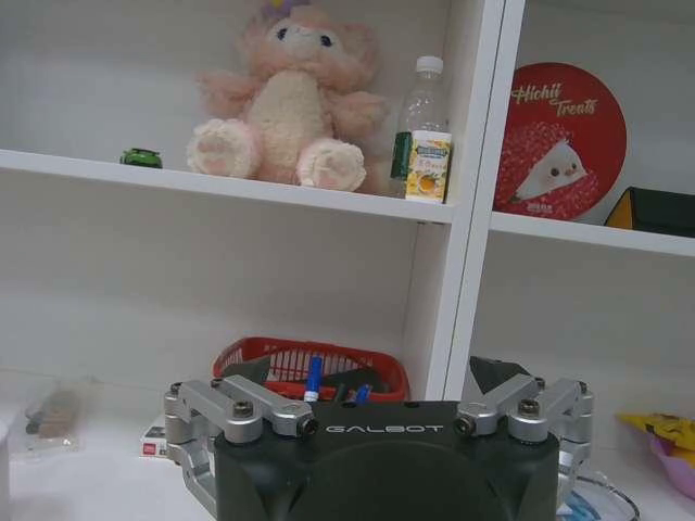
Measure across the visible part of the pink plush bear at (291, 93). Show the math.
Actual size ≈ 24.0 cm
Endpoints: (201, 83), (384, 105)
Size in the image = √((384 - 201)² + (105 - 83)²) = 184 px
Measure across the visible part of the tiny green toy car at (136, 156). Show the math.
Actual size ≈ 4.4 cm
Endpoints: (121, 155), (161, 160)
Size in the image = √((161 - 121)² + (160 - 155)²) = 40 px
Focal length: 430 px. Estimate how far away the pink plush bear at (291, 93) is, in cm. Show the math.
Distance = focal length × actual size / size in the image = 430 × 24.0 / 184 = 56.1 cm
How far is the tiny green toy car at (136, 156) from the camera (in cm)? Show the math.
Distance = focal length × actual size / size in the image = 430 × 4.4 / 40 = 47.3 cm
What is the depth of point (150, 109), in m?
0.659
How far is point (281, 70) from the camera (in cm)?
55.1
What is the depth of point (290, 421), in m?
0.132
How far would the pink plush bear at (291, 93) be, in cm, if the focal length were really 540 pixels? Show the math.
Distance = focal length × actual size / size in the image = 540 × 24.0 / 184 = 70.4 cm
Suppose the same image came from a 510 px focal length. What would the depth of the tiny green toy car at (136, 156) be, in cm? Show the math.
Distance = focal length × actual size / size in the image = 510 × 4.4 / 40 = 56.1 cm
